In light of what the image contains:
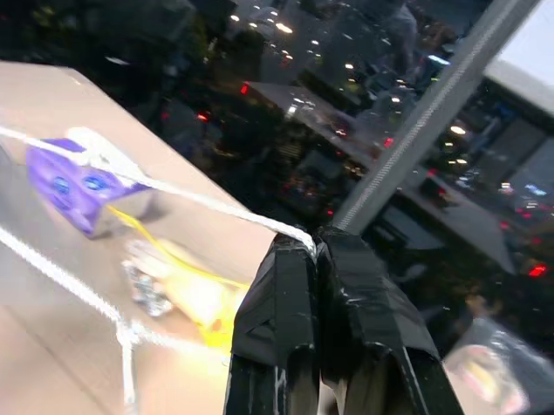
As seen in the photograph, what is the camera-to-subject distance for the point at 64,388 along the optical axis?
0.278 meters

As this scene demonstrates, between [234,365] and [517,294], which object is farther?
[517,294]

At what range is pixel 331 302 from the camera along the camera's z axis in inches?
2.57

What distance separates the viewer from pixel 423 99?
0.767 metres

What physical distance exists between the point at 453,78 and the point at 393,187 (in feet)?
0.866

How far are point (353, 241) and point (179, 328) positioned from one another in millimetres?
345

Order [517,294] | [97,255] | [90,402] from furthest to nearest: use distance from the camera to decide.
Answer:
[517,294] > [97,255] > [90,402]

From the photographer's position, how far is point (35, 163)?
0.389 metres

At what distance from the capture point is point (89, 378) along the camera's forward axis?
29.2 centimetres

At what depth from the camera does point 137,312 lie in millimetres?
365

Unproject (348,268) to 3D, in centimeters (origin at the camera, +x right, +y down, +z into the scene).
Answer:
(1.4, 1.2, 6.9)

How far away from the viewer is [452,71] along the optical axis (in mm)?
723

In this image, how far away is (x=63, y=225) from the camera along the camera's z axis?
1.321ft

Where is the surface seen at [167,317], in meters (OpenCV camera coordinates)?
(-0.121, 0.123, 0.379)

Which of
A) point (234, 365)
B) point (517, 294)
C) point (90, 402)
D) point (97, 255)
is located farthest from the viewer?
point (517, 294)

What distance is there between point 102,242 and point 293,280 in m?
0.408

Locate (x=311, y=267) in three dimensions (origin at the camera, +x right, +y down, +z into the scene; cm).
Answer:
(0.7, 1.3, 7.4)

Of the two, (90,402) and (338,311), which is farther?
(90,402)

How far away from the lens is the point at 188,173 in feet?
2.215

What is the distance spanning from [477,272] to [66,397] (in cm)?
93.2

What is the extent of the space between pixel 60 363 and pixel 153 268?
0.388 ft

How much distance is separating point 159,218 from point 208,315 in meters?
0.187
